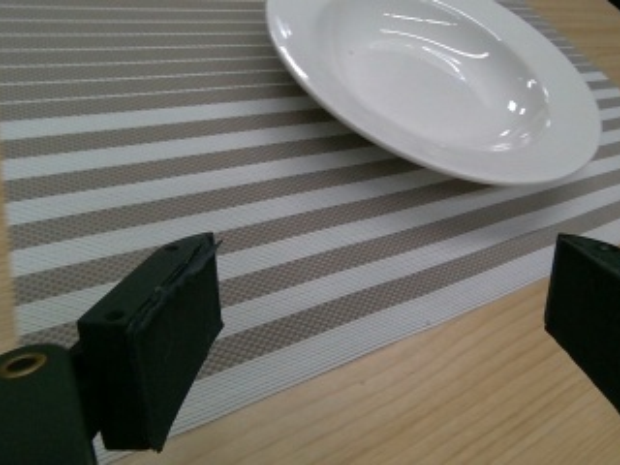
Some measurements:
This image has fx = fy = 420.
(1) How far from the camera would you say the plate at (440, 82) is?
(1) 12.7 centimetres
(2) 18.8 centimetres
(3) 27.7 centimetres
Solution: 3
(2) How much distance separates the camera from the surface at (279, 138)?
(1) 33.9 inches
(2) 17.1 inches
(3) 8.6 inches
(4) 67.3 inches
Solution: 3
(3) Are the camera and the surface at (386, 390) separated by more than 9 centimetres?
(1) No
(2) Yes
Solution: 2
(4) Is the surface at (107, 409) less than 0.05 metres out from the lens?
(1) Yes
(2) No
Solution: 2
